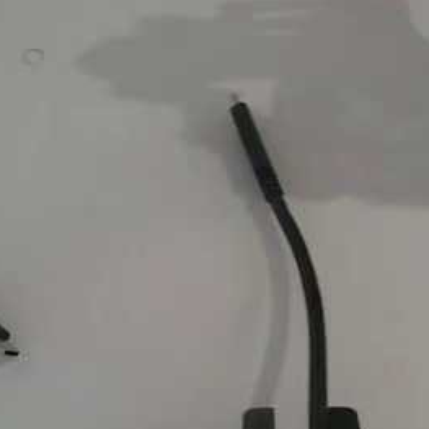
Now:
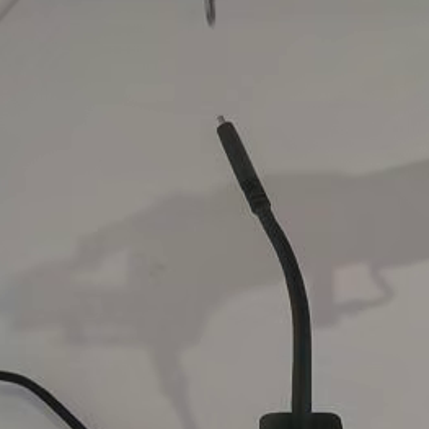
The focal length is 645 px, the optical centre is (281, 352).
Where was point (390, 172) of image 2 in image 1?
[399, 6]
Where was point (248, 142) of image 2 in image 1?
out of view
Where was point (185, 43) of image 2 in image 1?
out of view
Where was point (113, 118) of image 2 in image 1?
out of view
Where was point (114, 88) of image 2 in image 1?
out of view
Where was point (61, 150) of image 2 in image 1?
out of view
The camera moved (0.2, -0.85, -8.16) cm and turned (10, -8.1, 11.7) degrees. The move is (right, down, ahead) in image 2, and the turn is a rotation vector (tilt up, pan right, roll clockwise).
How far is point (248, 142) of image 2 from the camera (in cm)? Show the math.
Match in image 1: out of view, so can't triangulate
Depth: about 41.0 cm
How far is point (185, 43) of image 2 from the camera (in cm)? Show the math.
Match in image 1: out of view, so can't triangulate
Depth: about 49.1 cm
